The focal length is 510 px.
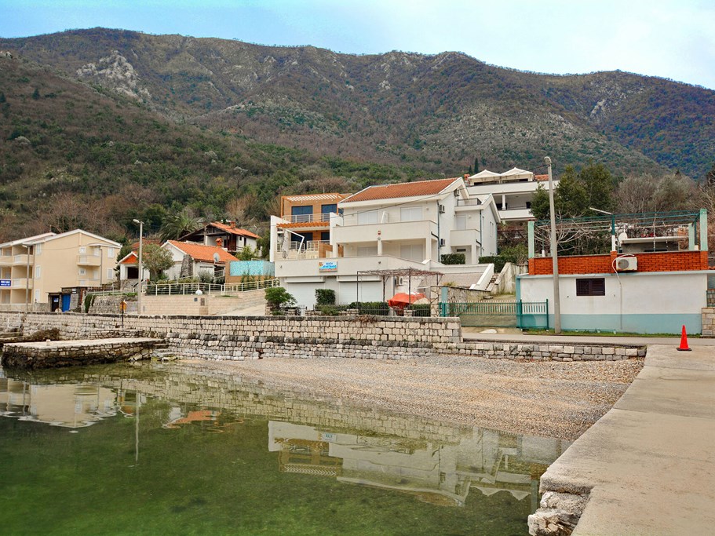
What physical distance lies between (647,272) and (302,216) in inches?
1442

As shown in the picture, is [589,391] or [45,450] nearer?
[45,450]

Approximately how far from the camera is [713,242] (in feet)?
112

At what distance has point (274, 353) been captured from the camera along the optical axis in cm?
2821

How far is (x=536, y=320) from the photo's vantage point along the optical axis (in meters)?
24.3

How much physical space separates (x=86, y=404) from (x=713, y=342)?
22949mm

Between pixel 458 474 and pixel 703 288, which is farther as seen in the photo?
pixel 703 288

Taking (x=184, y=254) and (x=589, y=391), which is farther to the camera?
(x=184, y=254)

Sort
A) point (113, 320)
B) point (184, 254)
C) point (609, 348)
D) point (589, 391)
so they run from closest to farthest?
point (589, 391) < point (609, 348) < point (113, 320) < point (184, 254)

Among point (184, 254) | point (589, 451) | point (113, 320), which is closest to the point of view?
point (589, 451)

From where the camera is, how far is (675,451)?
634cm

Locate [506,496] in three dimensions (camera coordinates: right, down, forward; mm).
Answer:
(2389, 3658, 8129)

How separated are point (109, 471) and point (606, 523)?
9076 mm

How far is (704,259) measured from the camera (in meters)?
22.1

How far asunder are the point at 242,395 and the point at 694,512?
15850 millimetres

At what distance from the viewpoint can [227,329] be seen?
30.9 m

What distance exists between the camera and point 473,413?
1358 cm

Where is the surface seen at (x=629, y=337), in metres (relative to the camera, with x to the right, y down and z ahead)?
(11.68, 3.00, 21.71)

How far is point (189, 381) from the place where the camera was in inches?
889

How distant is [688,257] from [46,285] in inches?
2348

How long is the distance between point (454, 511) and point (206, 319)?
90.5ft

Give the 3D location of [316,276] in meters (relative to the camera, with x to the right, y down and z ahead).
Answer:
(-2.94, 0.63, 36.76)

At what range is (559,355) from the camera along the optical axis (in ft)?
62.2
